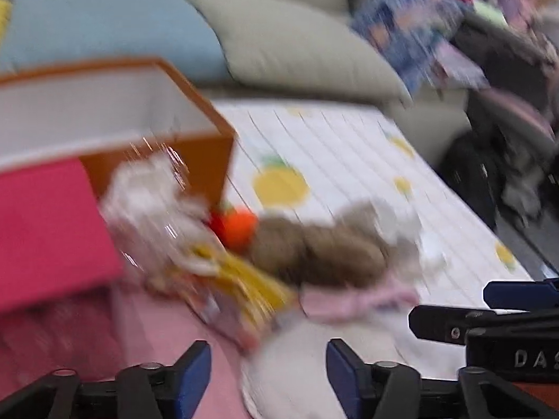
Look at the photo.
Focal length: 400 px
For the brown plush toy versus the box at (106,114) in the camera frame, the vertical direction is down.
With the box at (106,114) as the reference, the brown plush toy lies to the right in the picture.
